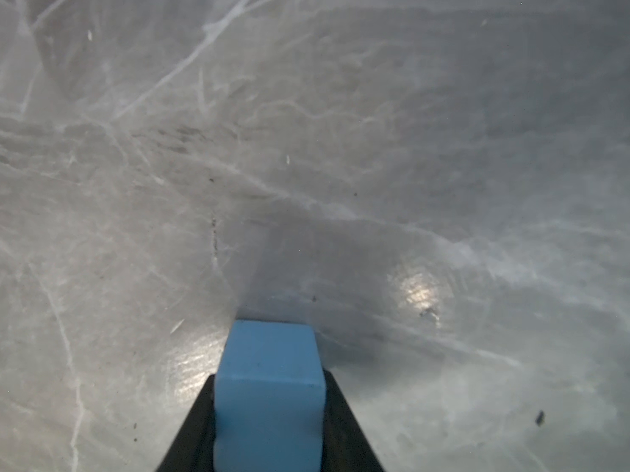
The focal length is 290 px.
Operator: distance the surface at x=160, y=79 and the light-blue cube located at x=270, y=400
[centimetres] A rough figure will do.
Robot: 10 cm.
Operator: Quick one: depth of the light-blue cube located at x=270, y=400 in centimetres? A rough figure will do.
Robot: 8 cm.
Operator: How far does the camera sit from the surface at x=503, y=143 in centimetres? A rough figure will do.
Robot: 10 cm.
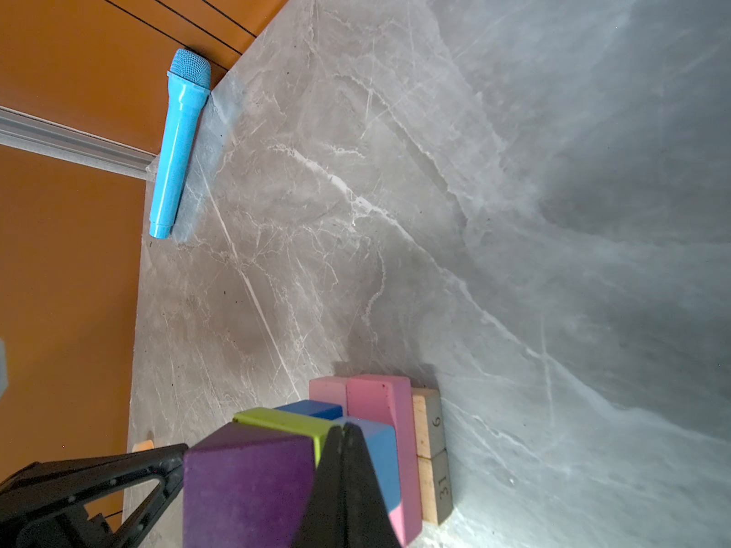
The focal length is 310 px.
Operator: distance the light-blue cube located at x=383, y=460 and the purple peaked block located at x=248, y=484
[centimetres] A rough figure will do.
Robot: 5 cm.
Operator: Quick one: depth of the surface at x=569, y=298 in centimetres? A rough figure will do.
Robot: 12 cm.
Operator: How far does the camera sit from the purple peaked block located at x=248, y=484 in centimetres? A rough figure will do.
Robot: 10 cm.
